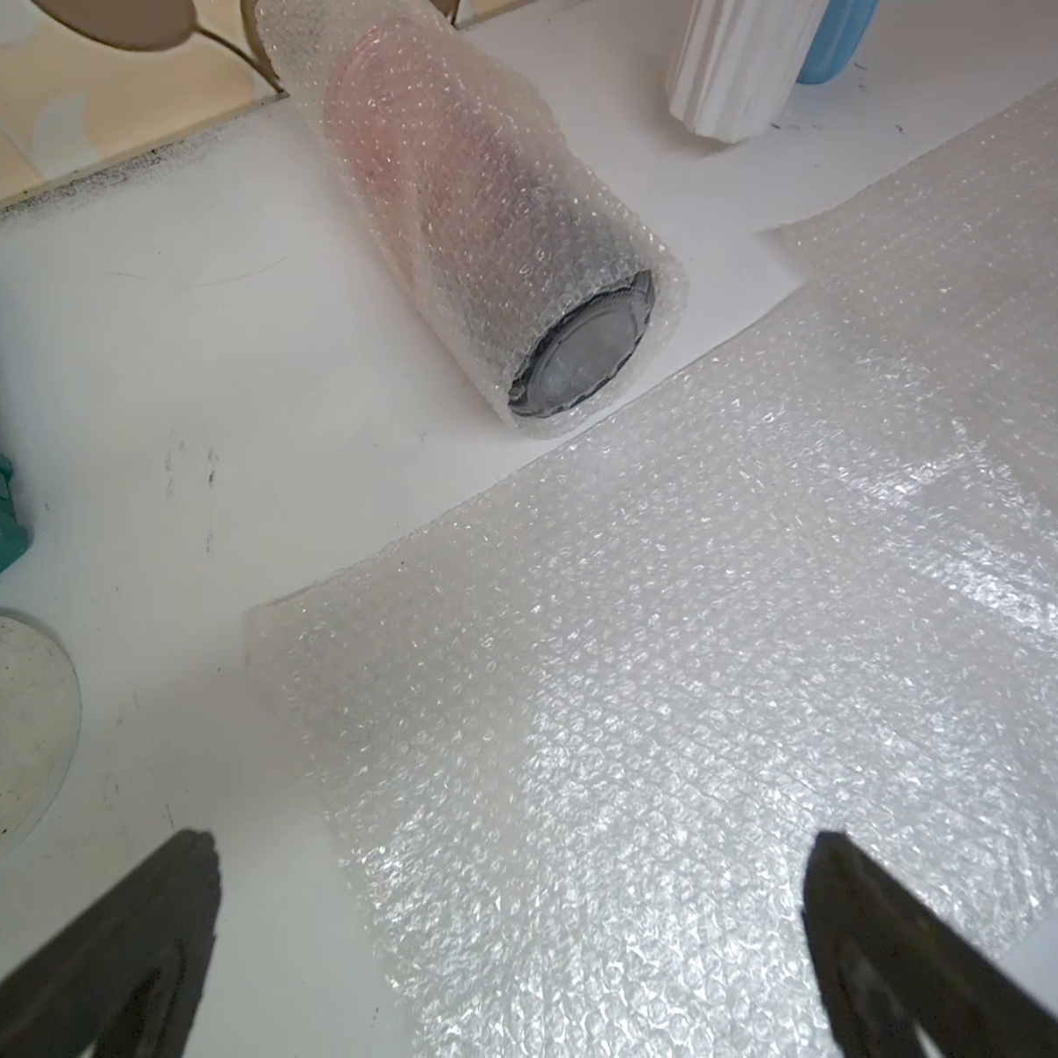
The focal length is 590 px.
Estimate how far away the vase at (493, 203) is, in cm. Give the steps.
Physical span ≈ 11.1 cm
Edges: (395, 270), (556, 161)
Span in the image = √((556 - 395)² + (270 - 161)²) = 194 px
Depth = focal length × physical span / span in the image = 590 × 11.1 / 194 = 33.8 cm
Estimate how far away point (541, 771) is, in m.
0.289
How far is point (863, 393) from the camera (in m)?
0.357
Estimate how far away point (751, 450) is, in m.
0.347
